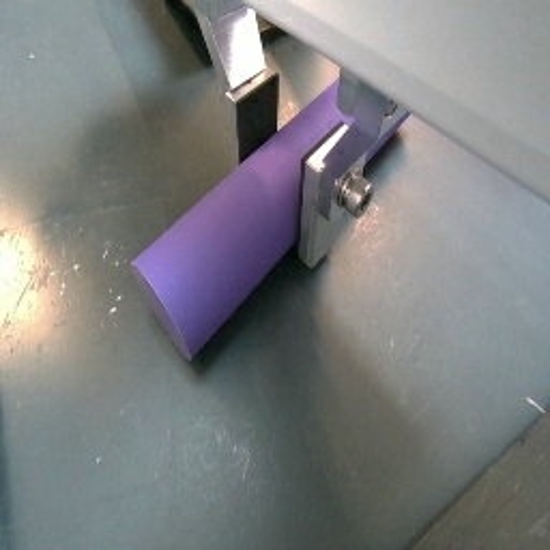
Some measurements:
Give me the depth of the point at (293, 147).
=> 14.2 centimetres
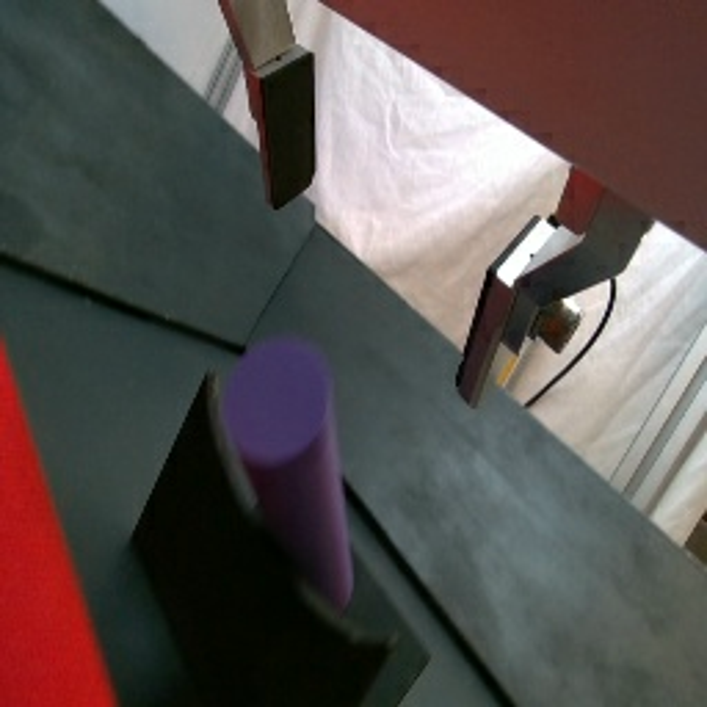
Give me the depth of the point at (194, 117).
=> 47.2 centimetres
